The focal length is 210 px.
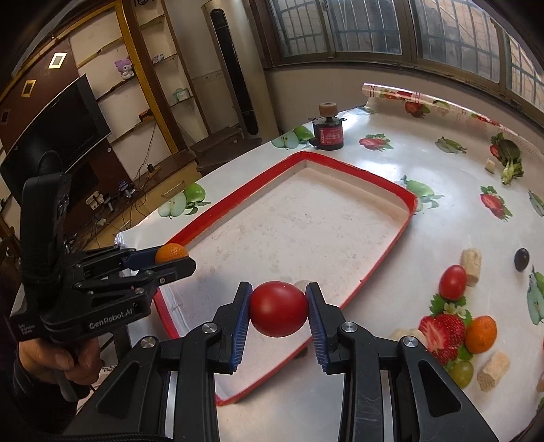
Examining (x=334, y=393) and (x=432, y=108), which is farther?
(x=432, y=108)

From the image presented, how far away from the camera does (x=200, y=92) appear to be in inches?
63.41

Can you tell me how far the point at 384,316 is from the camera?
0.164 metres

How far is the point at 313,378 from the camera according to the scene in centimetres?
14.3

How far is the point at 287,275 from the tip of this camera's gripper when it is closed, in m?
0.086

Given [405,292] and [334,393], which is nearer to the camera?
[334,393]

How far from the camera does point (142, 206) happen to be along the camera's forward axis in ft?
4.765

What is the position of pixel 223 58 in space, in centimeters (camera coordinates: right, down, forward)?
(-45.9, -150.7, 127.5)

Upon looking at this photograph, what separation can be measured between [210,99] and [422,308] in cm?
225.3

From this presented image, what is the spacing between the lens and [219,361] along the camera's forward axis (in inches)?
2.42

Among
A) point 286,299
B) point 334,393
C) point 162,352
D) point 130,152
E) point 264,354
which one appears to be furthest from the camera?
point 130,152

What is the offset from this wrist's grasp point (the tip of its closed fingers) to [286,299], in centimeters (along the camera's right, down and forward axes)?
(0.3, -0.4, -2.8)

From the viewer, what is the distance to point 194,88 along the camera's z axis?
1.461 m

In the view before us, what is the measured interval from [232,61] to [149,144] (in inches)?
42.70

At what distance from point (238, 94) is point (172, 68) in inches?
28.52

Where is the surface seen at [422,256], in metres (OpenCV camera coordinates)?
(0.160, 0.024, 0.190)

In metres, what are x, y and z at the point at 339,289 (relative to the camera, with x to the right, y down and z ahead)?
(0.060, 0.053, 0.192)

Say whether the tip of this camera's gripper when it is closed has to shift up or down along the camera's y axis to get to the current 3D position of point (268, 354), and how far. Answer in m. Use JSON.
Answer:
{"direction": "down", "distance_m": 0.070}

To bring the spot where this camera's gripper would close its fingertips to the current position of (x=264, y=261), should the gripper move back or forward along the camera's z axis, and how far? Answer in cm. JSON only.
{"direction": "forward", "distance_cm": 10.3}

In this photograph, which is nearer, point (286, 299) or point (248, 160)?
point (286, 299)

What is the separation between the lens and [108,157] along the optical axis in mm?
1356

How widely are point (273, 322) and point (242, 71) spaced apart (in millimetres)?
1941

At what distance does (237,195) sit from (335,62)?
59.75 inches

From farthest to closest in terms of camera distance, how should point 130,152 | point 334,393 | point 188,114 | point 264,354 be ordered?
point 188,114, point 130,152, point 264,354, point 334,393

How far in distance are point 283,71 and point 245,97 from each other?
44.3 centimetres

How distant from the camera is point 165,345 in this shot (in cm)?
6.6

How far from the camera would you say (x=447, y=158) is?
0.963ft
